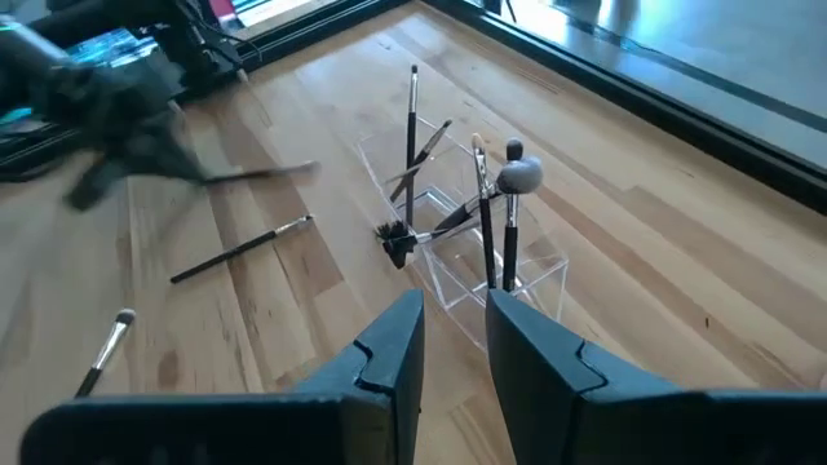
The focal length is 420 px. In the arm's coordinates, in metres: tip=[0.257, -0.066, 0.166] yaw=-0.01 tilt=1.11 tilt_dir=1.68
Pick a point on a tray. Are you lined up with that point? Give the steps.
Tray: at (472, 264)
Where the gripper would land if lowered vertically: below the picture
Gap right in the picture ≈ -0.012 m
Gap up in the picture ≈ 0.150 m
Picture right, in the arm's axes = (cos(yaw), sin(yaw)) = (cos(-0.01), sin(-0.01)) = (1.000, -0.010)
Picture up, in the arm's axes = (-sin(yaw), cos(yaw)) = (0.010, 1.000)
Move = gap right * picture right + gap up * picture up = -0.012 * (1.000, -0.010) + 0.150 * (0.010, 1.000) = (-0.011, 0.150) m
Target = tip + move = (0.257, -0.066) + (-0.011, 0.150) = (0.246, 0.084) m
Distance to move = sqrt((-0.011)^2 + 0.150^2) = 0.150 m
Lined up (within 0.02 m)? 0.150 >= 0.02, so no
